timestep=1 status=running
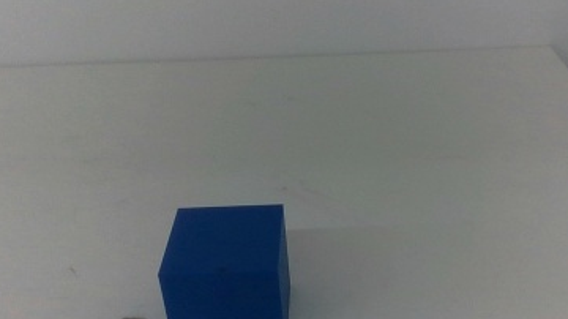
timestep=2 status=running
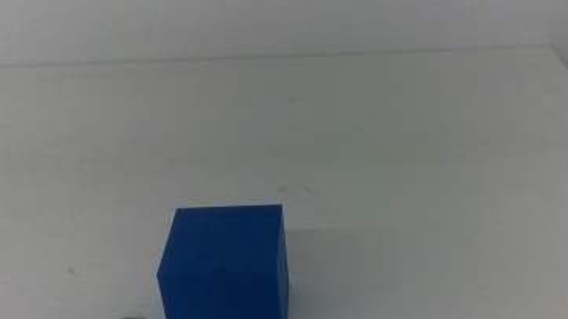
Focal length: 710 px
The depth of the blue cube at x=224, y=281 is 30 cm.
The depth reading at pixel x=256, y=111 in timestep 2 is 54 cm.
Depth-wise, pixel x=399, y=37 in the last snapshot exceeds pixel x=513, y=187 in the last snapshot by 20 cm.
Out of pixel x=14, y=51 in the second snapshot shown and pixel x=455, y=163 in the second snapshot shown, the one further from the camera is pixel x=14, y=51 in the second snapshot shown.
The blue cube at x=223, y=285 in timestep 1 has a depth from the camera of 30 cm.
